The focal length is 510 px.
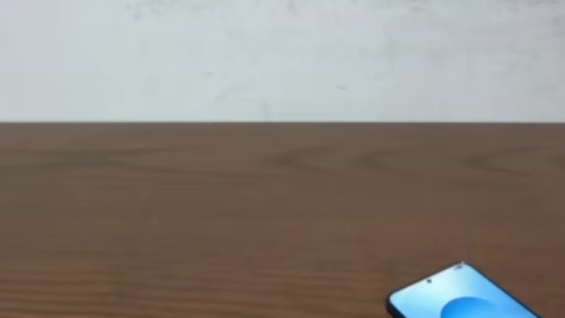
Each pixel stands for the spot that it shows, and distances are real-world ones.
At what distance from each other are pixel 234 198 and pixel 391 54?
0.251 m

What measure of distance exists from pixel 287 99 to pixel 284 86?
1.6 cm

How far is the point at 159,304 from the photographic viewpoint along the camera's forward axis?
346 millimetres

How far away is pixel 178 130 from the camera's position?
60.8 cm

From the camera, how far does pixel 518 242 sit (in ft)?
1.288

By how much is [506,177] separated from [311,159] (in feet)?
0.636

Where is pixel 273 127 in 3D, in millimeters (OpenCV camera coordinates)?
(-9, -36, 610)

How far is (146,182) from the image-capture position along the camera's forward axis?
0.502m

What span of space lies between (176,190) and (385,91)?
0.269 m

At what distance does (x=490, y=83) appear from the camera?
0.585 meters

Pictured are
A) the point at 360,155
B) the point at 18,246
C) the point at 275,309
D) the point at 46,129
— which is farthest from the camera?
the point at 46,129

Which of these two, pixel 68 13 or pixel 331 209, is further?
pixel 68 13

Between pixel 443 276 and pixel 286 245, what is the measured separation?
0.123m

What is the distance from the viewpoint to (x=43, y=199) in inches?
18.86

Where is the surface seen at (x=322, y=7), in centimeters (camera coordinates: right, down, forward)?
(4.4, -16.2, 56.2)

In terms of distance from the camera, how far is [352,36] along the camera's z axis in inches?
22.55

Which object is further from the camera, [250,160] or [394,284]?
[250,160]

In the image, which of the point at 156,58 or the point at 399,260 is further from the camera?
the point at 156,58

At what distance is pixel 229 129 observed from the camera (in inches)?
23.97

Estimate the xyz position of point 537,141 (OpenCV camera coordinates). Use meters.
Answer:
(0.284, -0.019, 0.554)

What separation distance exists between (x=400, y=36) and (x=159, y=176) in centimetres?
30.0

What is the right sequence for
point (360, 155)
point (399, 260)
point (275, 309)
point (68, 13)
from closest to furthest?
point (275, 309) < point (399, 260) < point (360, 155) < point (68, 13)

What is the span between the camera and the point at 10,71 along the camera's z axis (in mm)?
617
